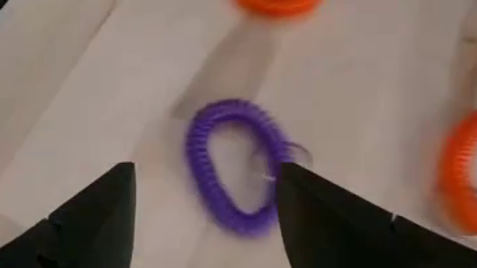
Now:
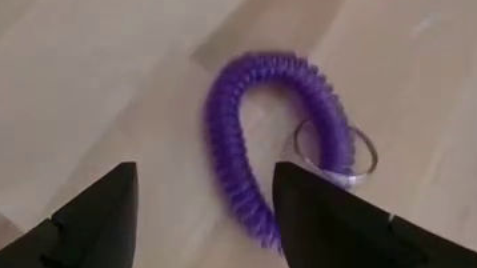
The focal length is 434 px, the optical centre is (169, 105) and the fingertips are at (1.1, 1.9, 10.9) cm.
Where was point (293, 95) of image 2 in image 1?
[246, 127]
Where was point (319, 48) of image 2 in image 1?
[261, 91]
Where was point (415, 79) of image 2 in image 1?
[336, 99]
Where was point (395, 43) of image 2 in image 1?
[318, 76]
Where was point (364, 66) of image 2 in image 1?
[296, 97]
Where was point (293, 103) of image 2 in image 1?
[247, 133]
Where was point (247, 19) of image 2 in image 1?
[205, 79]
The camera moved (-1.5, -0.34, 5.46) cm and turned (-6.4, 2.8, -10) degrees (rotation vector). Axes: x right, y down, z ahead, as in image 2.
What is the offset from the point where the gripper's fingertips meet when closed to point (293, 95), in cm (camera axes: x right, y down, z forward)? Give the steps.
In image 1: (246, 127)
Lens distortion: small
With the camera's turn undone = (246, 127) rotated by (6.4, -2.8, 10) degrees = (224, 90)
Disparity in x = 224 - 293 = -69 px
Pixels from centre = 224 - 169 = 55 px
Depth = (focal length · move right - pixels from centre · move ahead) / disparity = (434 · (-1.5) - 55 · 5.46) / (-69) = (-651 - 300.3) / (-69) = -951.3 / (-69) = 13.8 cm
Right of the camera = (x - centre x) · depth / focal length = (293 - 169) · 13.8 / 434 = 3.9 cm
Down from the camera = (y - centre y) · depth / focal length = (95 - 105) · 13.8 / 434 = -0.3 cm
From the fingertips = (right, down, depth) - fingertips = (3.9, -0.3, 13.8) - (1.1, 1.9, 10.9) = (2.8, -2.2, 2.9) cm
Between the fingers? no
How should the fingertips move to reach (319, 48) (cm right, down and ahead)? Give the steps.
In image 1: (261, 91)
Lens distortion: small
With the camera's turn undone = (261, 91) rotated by (6.4, -2.8, 10) degrees = (245, 57)
Disparity in x = 245 - 319 = -74 px
Pixels from centre = 245 - 169 = 76 px
Depth = (focal length · move right - pixels from centre · move ahead) / disparity = (434 · (-1.5) - 76 · 5.46) / (-74) = (-651 - 414.96) / (-74) = -1065.96 / (-74) = 14.4 cm
Right of the camera = (x - centre x) · depth / focal length = (319 - 169) · 14.4 / 434 = 5.0 cm
Down from the camera = (y - centre y) · depth / focal length = (48 - 105) · 14.4 / 434 = -1.9 cm
From the fingertips = (right, down, depth) - fingertips = (5.0, -1.9, 14.4) - (1.1, 1.9, 10.9) = (3.9, -3.8, 3.5) cm
Between the fingers? no
